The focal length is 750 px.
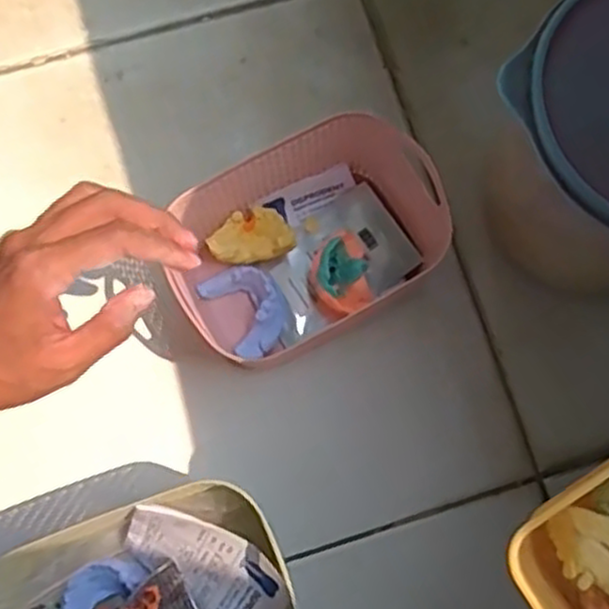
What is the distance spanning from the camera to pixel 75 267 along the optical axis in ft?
1.182

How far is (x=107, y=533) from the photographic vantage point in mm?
480

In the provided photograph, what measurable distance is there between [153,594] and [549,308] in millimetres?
323

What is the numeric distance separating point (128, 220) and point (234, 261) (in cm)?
14.4

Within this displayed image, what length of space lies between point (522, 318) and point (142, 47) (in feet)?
1.143

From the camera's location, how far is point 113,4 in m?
0.580

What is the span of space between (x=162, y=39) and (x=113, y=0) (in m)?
0.049

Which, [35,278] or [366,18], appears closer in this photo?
[35,278]

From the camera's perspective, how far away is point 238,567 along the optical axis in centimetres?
44.5

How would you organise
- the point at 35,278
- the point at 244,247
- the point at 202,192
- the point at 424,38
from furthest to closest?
the point at 424,38, the point at 244,247, the point at 202,192, the point at 35,278

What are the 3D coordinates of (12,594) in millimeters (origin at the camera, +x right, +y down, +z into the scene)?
(-172, 171, 446)

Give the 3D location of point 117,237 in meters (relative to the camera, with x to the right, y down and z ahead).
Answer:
(-0.090, -0.032, 0.363)

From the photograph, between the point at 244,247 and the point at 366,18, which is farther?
the point at 366,18

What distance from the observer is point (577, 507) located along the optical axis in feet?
0.971

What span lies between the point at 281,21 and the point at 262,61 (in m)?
0.038

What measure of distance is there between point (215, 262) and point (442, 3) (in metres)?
0.271

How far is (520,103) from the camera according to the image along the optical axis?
1.345ft

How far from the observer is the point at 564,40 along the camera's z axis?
1.349ft

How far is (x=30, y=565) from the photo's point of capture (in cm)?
45.1

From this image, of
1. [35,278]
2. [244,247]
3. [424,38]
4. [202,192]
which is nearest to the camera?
[35,278]

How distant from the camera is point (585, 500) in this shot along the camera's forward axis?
0.975 ft

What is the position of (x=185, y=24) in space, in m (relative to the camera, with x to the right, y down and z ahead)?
(-0.092, -0.216, 0.584)

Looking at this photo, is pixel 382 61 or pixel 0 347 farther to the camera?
pixel 382 61
